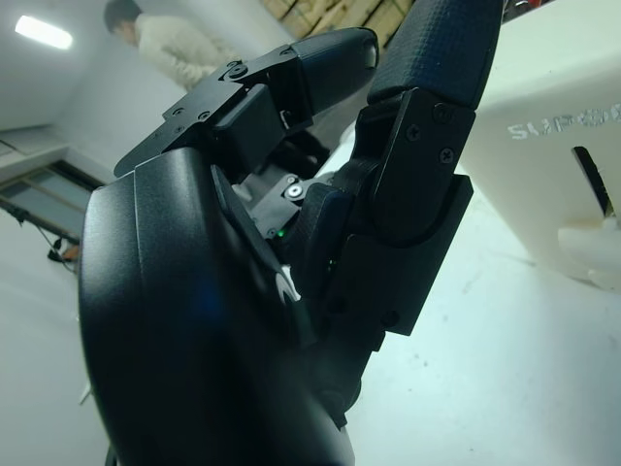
Compare the spot at (519, 414) with the spot at (104, 106): which one is closer to the camera?
(a) the spot at (104, 106)
(b) the spot at (519, 414)
-> (b)
Compare the spot at (84, 425) with the spot at (69, 195): which one is closer to the camera?
(a) the spot at (69, 195)
(b) the spot at (84, 425)
-> (b)
Compare the spot at (466, 272) with the spot at (567, 112): which one is closer to the camera?
(a) the spot at (567, 112)
(b) the spot at (466, 272)
-> (a)
